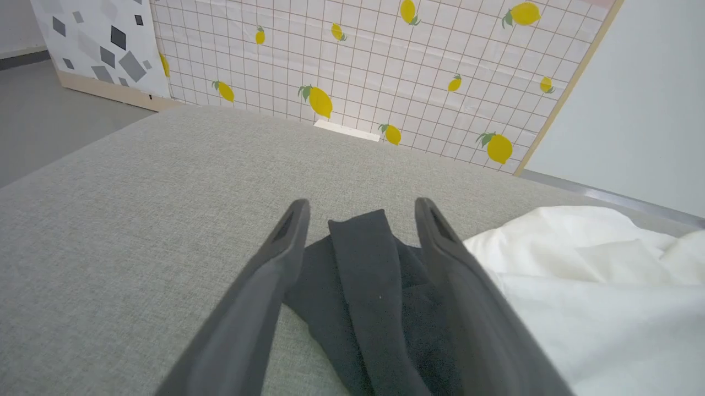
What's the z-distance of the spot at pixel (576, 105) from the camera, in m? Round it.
0.90

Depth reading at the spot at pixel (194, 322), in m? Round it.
0.16

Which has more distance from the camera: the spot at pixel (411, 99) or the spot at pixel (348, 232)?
spot at pixel (411, 99)

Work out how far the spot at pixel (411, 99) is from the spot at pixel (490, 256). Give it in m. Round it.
0.70

